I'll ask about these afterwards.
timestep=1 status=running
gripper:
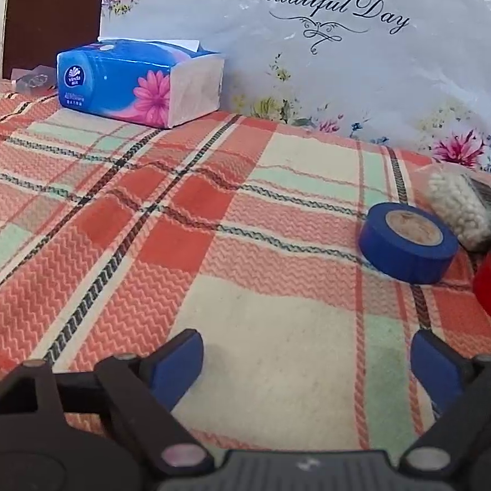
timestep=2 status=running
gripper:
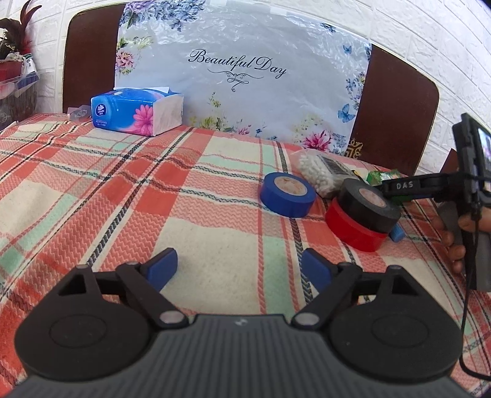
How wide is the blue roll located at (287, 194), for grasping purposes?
5.2 cm
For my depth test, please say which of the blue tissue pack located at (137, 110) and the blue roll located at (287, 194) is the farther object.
The blue tissue pack
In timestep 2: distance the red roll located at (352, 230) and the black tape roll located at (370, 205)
3.1 cm
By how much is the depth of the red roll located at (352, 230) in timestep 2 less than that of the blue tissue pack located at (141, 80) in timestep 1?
10.9 cm
